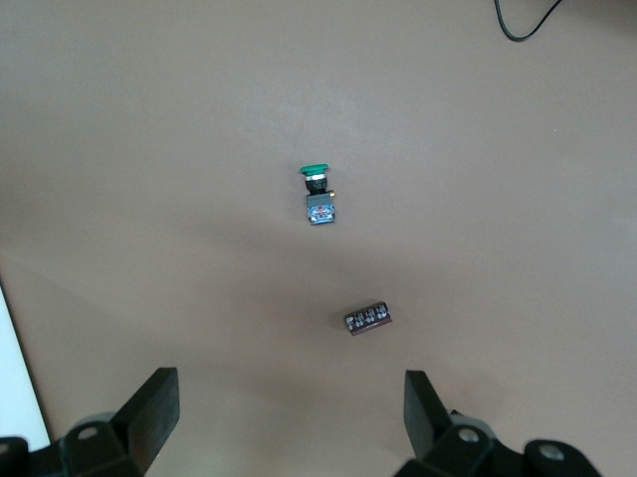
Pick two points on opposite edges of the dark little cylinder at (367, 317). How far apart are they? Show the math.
Real span ≈ 6.3 cm
Edges: (346, 326), (388, 310)
Span in the image = √((388 − 346)² + (326 − 310)²) = 45 px
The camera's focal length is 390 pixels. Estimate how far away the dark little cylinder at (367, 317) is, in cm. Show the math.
Depth = focal length × real span ÷ span in the image = 390 × 6.3 ÷ 45 = 54.6 cm
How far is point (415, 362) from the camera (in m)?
0.577
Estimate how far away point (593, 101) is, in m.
0.516
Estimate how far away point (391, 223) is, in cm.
54.4
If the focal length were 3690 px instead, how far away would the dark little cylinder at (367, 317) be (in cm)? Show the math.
Depth = focal length × real span ÷ span in the image = 3690 × 6.3 ÷ 45 = 516.6 cm
